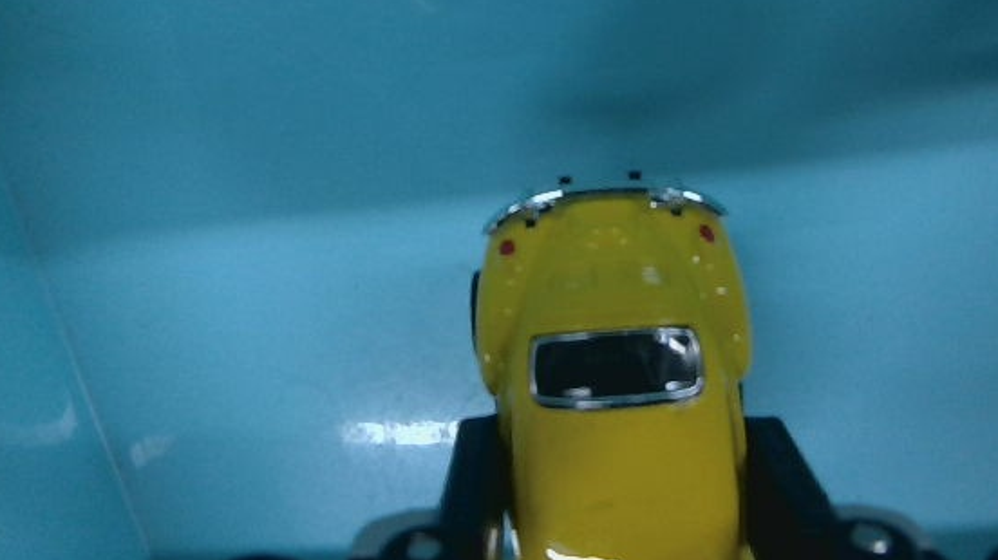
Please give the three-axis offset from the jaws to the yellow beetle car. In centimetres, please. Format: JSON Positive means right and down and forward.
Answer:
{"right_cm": -0.3, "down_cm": -3.7, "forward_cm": -2.0}
